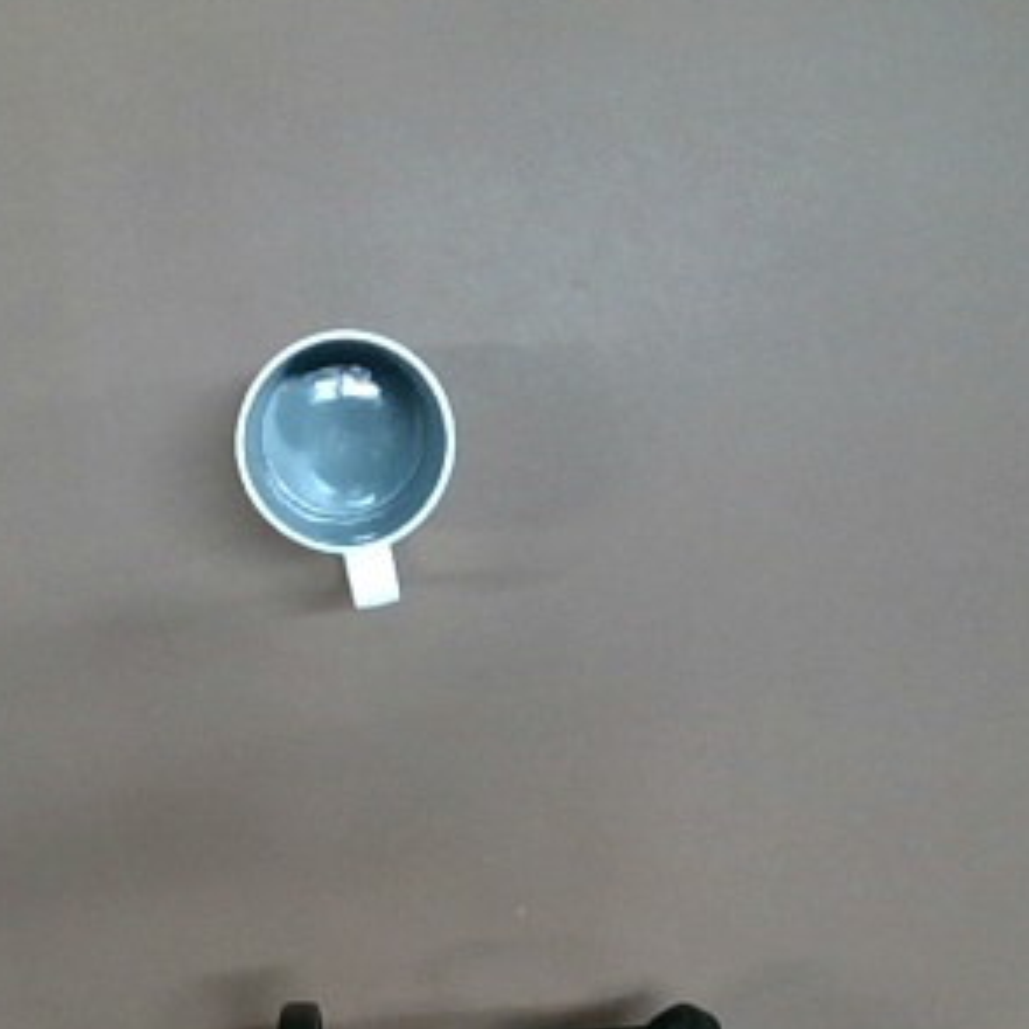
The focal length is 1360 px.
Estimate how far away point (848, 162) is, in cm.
57.8
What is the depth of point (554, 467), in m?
0.604
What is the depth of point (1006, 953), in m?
0.646
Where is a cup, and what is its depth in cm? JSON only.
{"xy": [348, 439], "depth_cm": 58.7}
